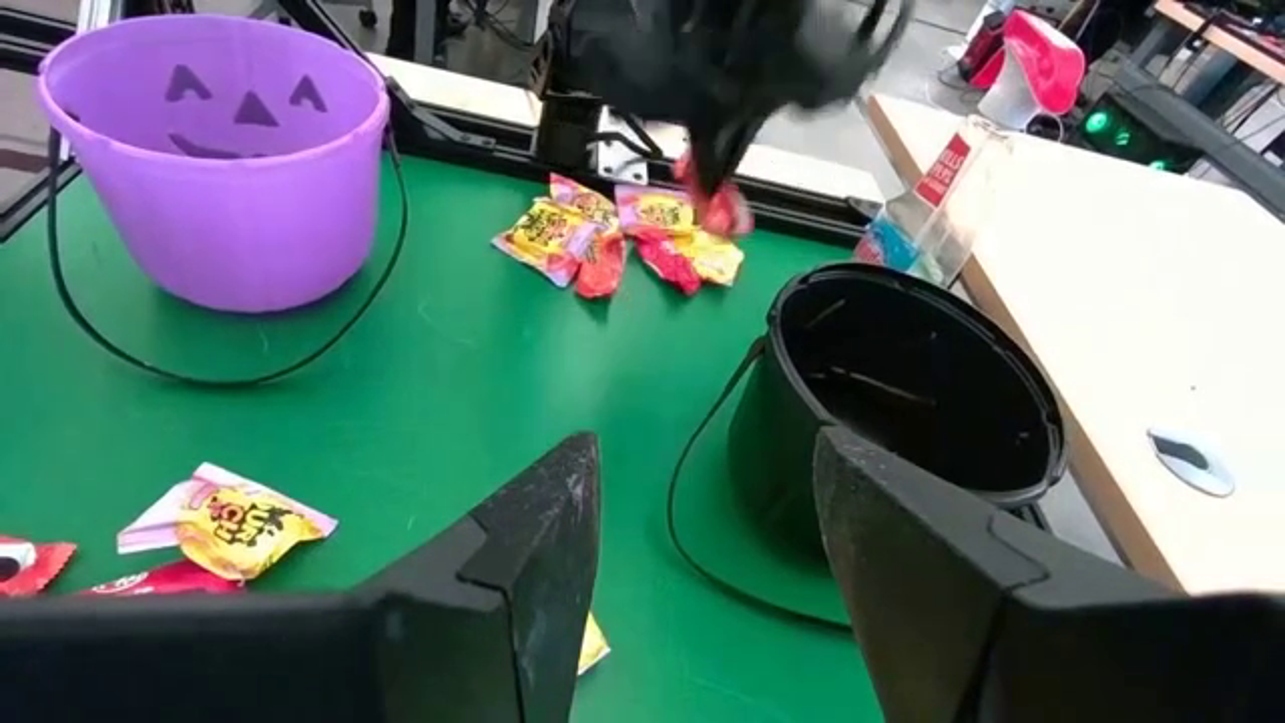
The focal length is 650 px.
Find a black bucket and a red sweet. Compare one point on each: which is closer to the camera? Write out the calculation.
Black bucket: at (890, 362), depth ≈ 46.1 cm
Red sweet: at (175, 579), depth ≈ 30.1 cm
Compare the depths: 30.1 < 46.1
Answer: red sweet
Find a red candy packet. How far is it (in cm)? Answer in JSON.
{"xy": [33, 561], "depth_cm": 29.2}
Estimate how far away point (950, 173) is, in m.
0.463
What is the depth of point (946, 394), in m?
0.442
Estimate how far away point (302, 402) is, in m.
0.401
